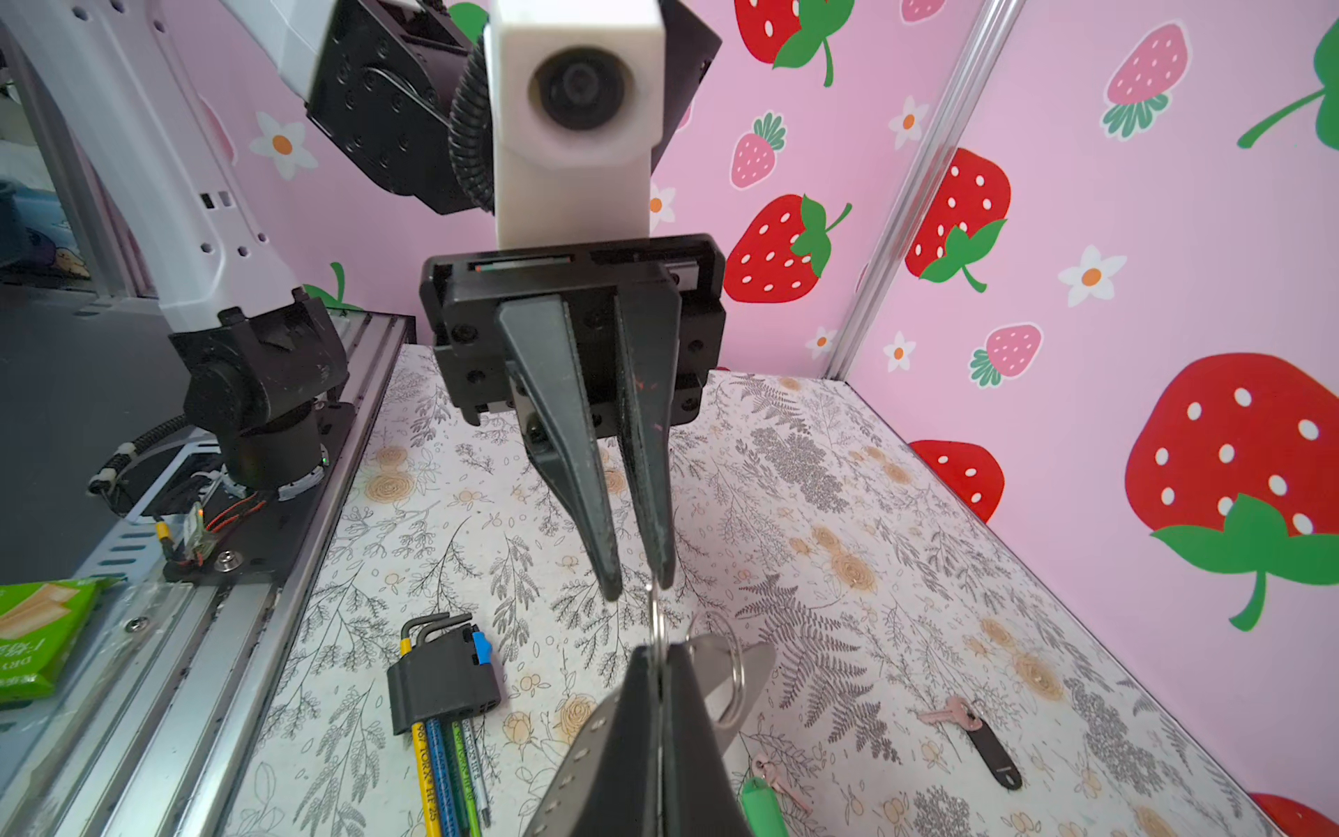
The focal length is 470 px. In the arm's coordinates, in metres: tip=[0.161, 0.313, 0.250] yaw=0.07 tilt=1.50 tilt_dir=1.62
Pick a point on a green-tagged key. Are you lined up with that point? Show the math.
Green-tagged key: pixel (760, 803)
Where the gripper would land if lowered vertically: below the picture
Gap right in the picture ≈ 0.127 m
Gap up in the picture ≈ 0.076 m
Picture right, in the arm's axes = (cos(yaw), sin(yaw)) = (cos(0.07), sin(0.07)) = (0.998, 0.070)
Picture up, in the arm's axes = (-sin(yaw), cos(yaw)) = (-0.070, 0.998)
Move = gap right × picture right + gap up × picture up = 0.127 × (0.998, 0.070) + 0.076 × (-0.070, 0.998) = (0.121, 0.085) m
Target = tip + move = (0.161, 0.313) + (0.121, 0.085) = (0.282, 0.398) m
Distance to move = √(0.121² + 0.085²) = 0.148 m
Lined up (within 0.02 m)? 0.148 ≥ 0.02, so no
